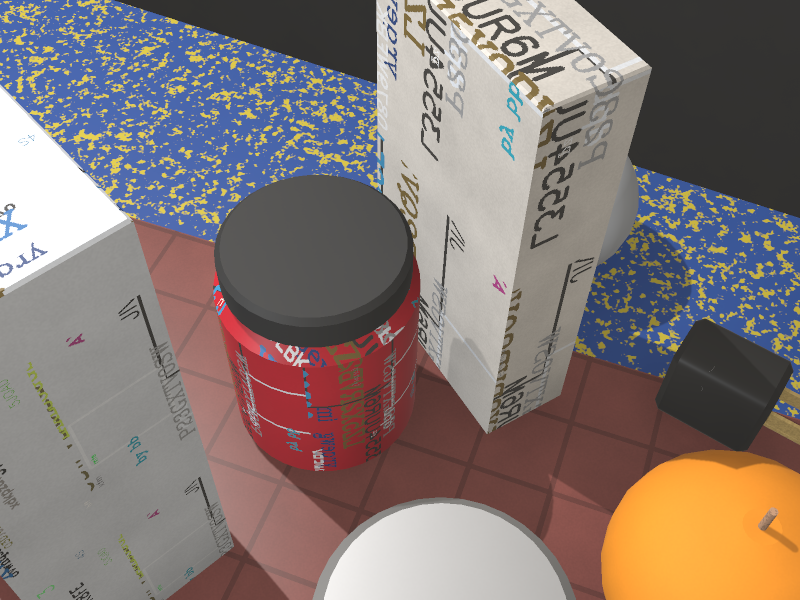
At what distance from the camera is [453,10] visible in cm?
26.7

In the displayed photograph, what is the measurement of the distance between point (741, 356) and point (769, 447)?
46mm

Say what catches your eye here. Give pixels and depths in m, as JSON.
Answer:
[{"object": "box", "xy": [503, 180], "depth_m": 0.277}, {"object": "jar", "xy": [319, 319], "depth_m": 0.290}]

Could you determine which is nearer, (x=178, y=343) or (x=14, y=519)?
(x=14, y=519)

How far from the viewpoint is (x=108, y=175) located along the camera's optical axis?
0.459 m

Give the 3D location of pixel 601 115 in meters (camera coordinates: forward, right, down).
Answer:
(0.258, 0.054, -0.050)

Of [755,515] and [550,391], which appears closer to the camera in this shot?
[755,515]

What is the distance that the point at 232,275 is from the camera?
0.299m

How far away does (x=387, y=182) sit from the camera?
1.175 ft

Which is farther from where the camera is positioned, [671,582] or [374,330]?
[374,330]

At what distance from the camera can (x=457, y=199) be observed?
31.0cm

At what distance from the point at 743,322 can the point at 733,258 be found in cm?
3.6

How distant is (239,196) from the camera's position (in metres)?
0.452

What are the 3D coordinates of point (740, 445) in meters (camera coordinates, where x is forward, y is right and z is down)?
(0.366, 0.129, 0.055)

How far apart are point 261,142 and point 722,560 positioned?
11.76 inches

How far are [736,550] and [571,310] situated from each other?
98 millimetres

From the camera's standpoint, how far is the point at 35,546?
0.258 meters

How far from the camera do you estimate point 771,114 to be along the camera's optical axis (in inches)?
28.20
